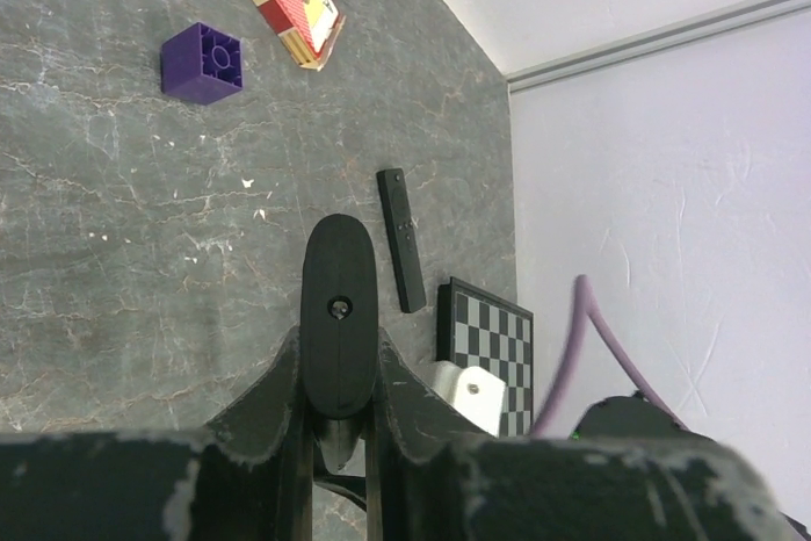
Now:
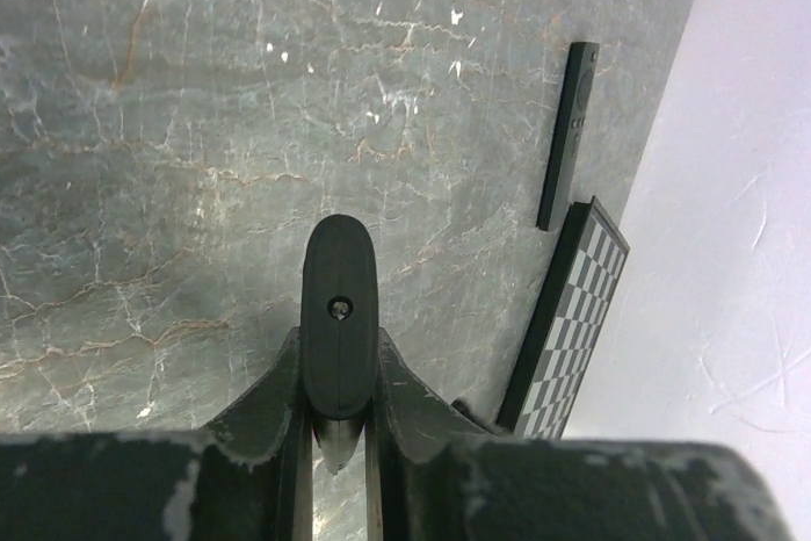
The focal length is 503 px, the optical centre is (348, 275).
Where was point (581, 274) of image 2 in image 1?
[471, 342]
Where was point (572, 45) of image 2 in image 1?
[377, 174]
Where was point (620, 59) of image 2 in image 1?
[441, 172]
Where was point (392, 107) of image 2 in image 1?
[207, 250]
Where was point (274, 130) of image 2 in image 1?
[107, 283]
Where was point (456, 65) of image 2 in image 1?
[259, 212]
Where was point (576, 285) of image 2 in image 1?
[468, 353]
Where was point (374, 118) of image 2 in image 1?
[192, 260]
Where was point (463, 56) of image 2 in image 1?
[264, 205]
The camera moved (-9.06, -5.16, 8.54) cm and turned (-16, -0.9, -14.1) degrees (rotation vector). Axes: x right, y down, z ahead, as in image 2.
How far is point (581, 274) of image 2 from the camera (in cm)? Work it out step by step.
In image 1: (471, 342)
Lens distortion: small
Corrected for the turn = (471, 342) rotated by (16, 0.9, 14.1) degrees = (476, 231)
Shift in x = 476 - 581 = -105 px
Pixels from centre = 476 - 348 = 128 px
Depth = (focal length * move right - pixels from centre * move ahead) / shift = (503 * (-9.06) - 128 * 8.54) / (-105) = (-4557.18 - 1093.12) / (-105) = -5650.3 / (-105) = 53.8 cm
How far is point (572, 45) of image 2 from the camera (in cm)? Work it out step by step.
In image 1: (377, 174)
Lens distortion: small
Corrected for the turn = (377, 174) rotated by (16, 0.9, 14.1) degrees = (433, 29)
Shift in x = 433 - 572 = -139 px
Pixels from centre = 433 - 348 = 85 px
Depth = (focal length * move right - pixels from centre * move ahead) / shift = (503 * (-9.06) - 85 * 8.54) / (-139) = (-4557.18 - 725.9) / (-139) = -5283.08 / (-139) = 38.0 cm
